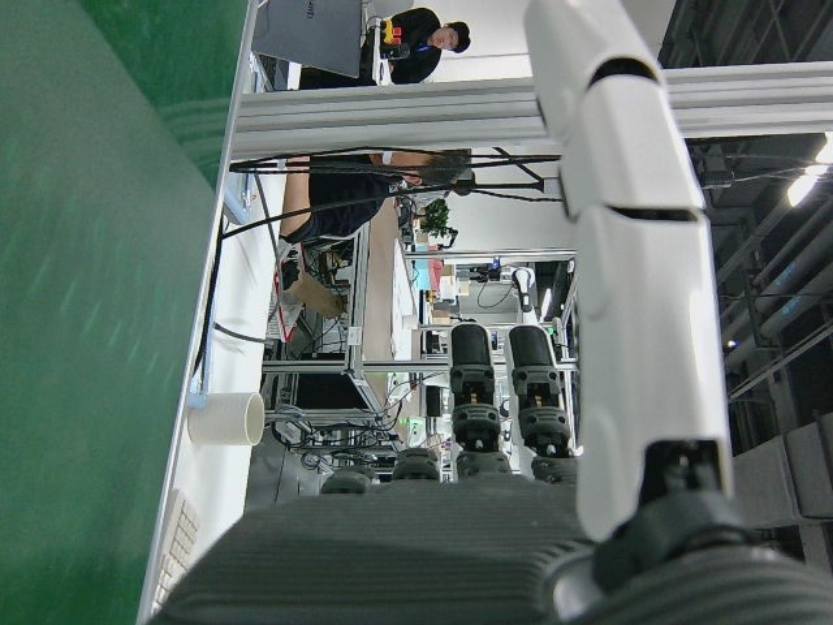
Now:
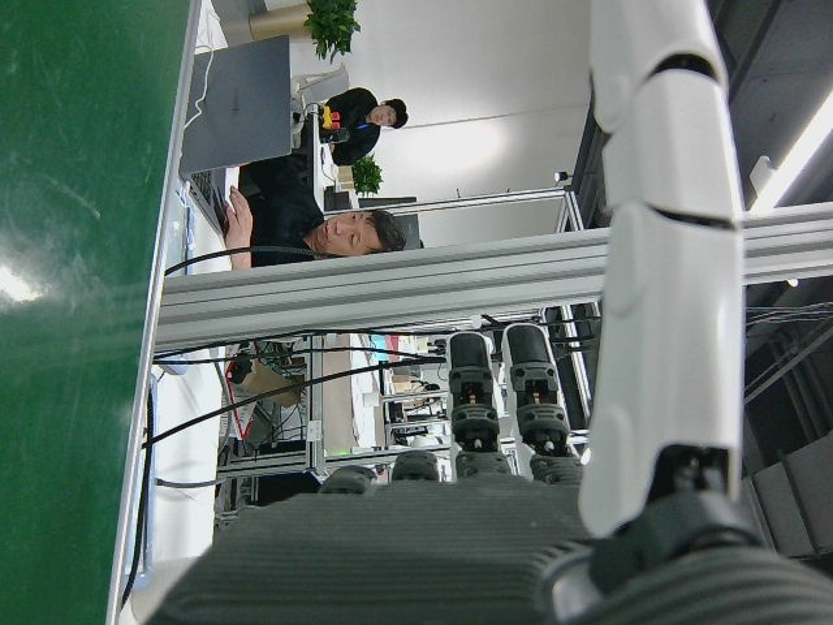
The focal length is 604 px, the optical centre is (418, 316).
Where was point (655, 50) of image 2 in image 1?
moved
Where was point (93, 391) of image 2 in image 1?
[195, 104]
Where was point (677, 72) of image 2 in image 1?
moved
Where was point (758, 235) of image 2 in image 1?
[796, 84]
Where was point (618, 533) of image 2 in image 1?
on the gripper
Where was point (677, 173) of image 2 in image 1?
moved
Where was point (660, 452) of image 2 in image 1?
on the gripper
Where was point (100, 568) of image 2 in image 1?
[195, 245]
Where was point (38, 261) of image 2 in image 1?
out of view
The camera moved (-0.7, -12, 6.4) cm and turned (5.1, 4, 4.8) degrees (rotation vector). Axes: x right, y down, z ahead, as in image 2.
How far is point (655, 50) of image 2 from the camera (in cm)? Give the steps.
Match in image 1: it moved, so can't triangulate
Depth ~ 8.7 cm
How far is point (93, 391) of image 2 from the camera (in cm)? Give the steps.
Match in image 1: (195, 104)
Lens distortion: small
Corrected for the turn = (195, 104) rotated by (-5.1, -4, -4.8) degrees = (137, 178)
Disparity in y = 178 - 391 = -213 px
Pixels from centre = 178 - 316 = -138 px
Depth = (focal length * move down - pixels from centre * move ahead) / disparity = (604 * (-12) - (-138) * 6.4) / (-213) = (-7248 - (-883.2)) / (-213) = -6364.8 / (-213) = 29.9 cm
